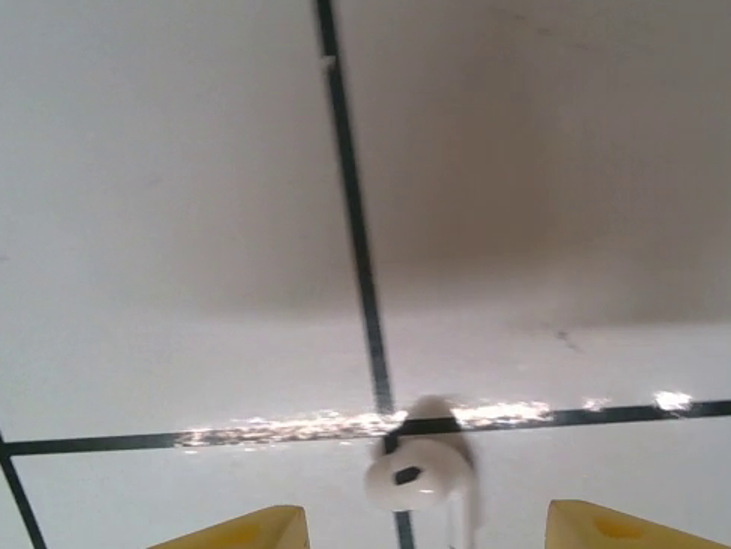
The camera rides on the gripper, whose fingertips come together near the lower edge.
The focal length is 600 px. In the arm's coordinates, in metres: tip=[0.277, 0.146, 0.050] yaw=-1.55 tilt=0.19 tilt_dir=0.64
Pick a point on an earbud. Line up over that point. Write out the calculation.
Earbud: at (424, 474)
Going straight down, the gripper lands at: (444, 411)
Gap right in the image ~ -0.004 m
Gap up in the image ~ -0.011 m
Image right, in the arm's axes = (cos(yaw), sin(yaw)) = (cos(-1.55), sin(-1.55)) = (0.021, -1.000)
Image up, in the arm's axes = (-sin(yaw), cos(yaw)) = (1.000, 0.021)
Move = gap right * image right + gap up * image up = -0.004 * (0.021, -1.000) + (-0.011) * (1.000, 0.021) = (-0.011, 0.004) m
Goal = tip + move = (0.277, 0.146) + (-0.011, 0.004) = (0.266, 0.150) m
Length of the move = sqrt((-0.011)**2 + 0.004**2) = 0.012 m
Lined up before moving (within 0.02 m)? 0.012 < 0.02, so yes
